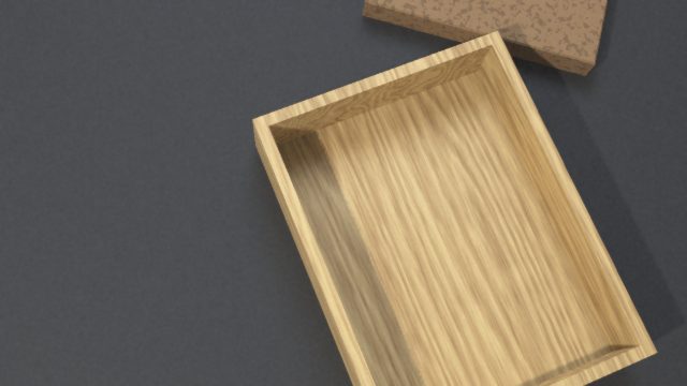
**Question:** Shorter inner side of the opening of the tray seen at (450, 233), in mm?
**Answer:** 107 millimeters

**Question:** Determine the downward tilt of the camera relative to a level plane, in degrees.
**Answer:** 74 deg

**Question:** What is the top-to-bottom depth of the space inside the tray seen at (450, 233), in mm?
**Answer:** 29 millimeters

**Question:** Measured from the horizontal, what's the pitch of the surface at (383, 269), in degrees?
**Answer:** 0 deg

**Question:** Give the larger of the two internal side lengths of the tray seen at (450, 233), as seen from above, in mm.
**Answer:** 143 millimeters

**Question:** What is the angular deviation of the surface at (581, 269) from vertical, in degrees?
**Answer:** 0 deg

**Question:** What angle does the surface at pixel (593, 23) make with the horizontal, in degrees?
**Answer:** 0 deg

